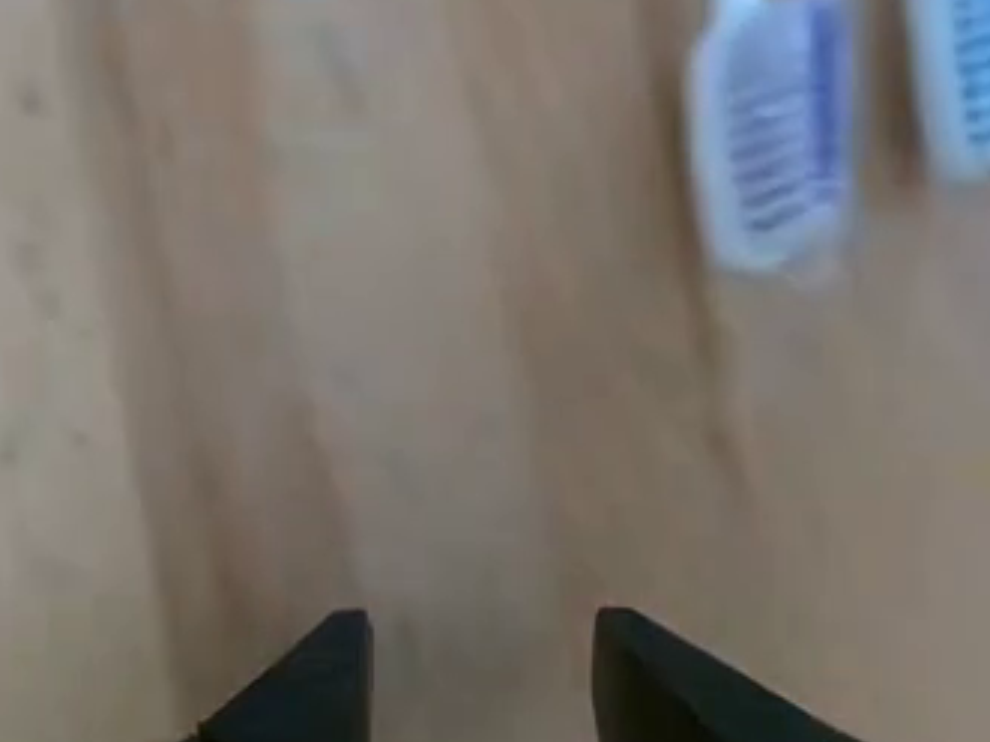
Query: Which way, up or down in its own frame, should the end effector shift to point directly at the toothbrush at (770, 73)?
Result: up
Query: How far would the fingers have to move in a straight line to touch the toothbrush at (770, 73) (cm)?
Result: 7.8 cm
